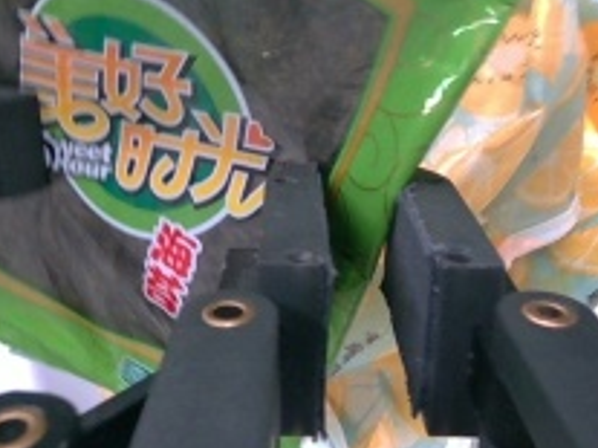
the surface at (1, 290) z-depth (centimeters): 16
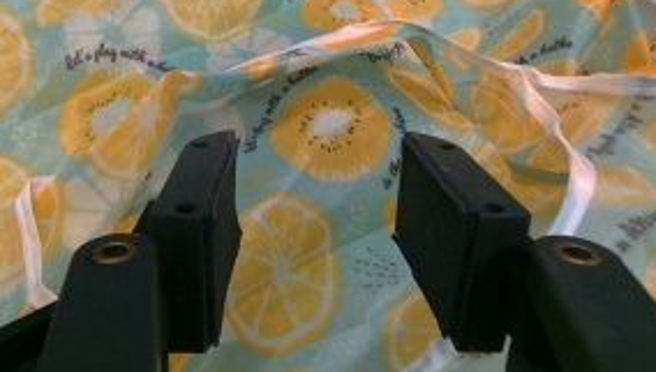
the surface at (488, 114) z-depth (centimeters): 21
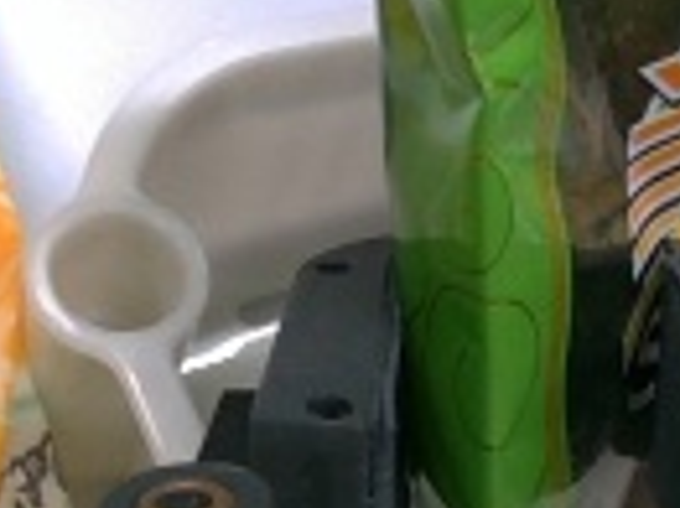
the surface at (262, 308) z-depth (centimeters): 15
